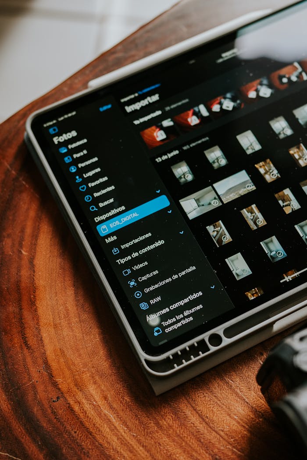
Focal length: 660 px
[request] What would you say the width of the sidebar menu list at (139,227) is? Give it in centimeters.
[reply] Around 5.8 cm.
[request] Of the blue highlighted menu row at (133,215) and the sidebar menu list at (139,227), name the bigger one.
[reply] The sidebar menu list.
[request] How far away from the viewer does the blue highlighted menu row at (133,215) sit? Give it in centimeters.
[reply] Around 45.6 cm.
